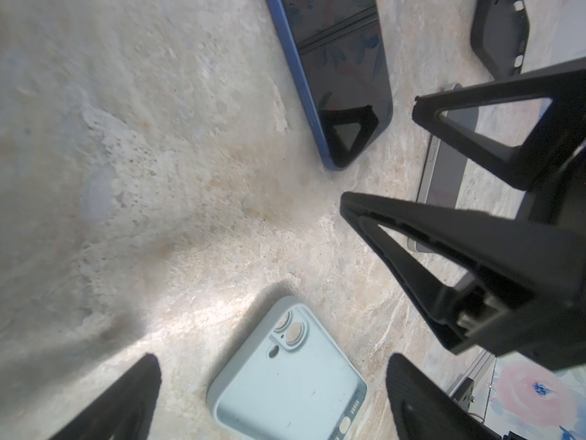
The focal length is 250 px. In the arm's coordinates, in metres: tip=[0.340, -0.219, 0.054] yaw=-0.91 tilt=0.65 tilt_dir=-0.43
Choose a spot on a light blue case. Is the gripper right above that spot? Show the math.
Light blue case: pixel (287, 390)
Going straight down, the gripper lands at: (223, 316)
Offset right in the image ≈ 0.045 m
Offset up in the image ≈ -0.067 m
Image right, in the arm's axes = (cos(yaw), sin(yaw)) = (cos(-0.91), sin(-0.91)) = (0.614, -0.790)
Image up, in the arm's axes = (-sin(yaw), cos(yaw)) = (0.790, 0.614)
Move = offset right · image right + offset up · image up = 0.045 · (0.614, -0.790) + (-0.067) · (0.790, 0.614) = (-0.025, -0.077) m
Target = tip + move = (0.340, -0.219) + (-0.025, -0.077) = (0.315, -0.296) m
Length of the move = √((-0.025)² + (-0.077)²) = 0.081 m
Lined up (within 0.02 m)? 0.081 ≥ 0.02, so no
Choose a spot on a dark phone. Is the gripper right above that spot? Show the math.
Dark phone: pixel (329, 32)
Going straight down, the gripper lands at: (223, 316)
Offset right in the image ≈ 0.059 m
Offset up in the image ≈ 0.136 m
Image right, in the arm's axes = (cos(yaw), sin(yaw)) = (cos(-0.91), sin(-0.91)) = (0.614, -0.790)
Image up, in the arm's axes = (-sin(yaw), cos(yaw)) = (0.790, 0.614)
Move = offset right · image right + offset up · image up = 0.059 · (0.614, -0.790) + 0.136 · (0.790, 0.614) = (0.144, 0.037) m
Target = tip + move = (0.340, -0.219) + (0.144, 0.037) = (0.484, -0.182) m
Length of the move = √(0.144² + 0.037²) = 0.149 m
Lined up (within 0.02 m)? 0.149 ≥ 0.02, so no
